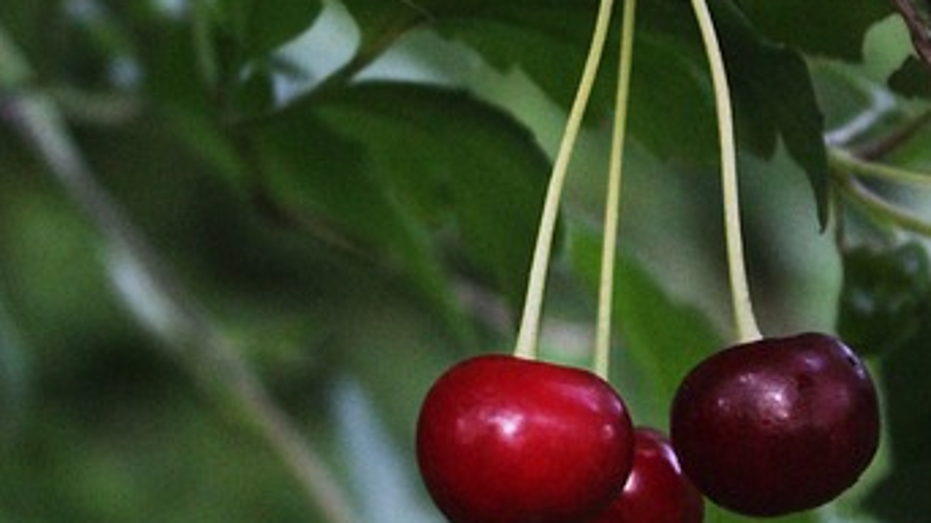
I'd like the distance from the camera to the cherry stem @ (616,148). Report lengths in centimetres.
Depth: 30 centimetres.
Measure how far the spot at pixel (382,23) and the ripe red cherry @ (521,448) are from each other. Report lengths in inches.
Around 3 inches, point to point.
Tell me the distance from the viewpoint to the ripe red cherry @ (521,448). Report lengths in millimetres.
290 millimetres, roughly.
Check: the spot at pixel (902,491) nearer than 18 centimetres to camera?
No.
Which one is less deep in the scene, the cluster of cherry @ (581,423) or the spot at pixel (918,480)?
Closer: the cluster of cherry @ (581,423)
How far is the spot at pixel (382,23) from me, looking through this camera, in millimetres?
The camera is 353 millimetres from the spot at pixel (382,23).
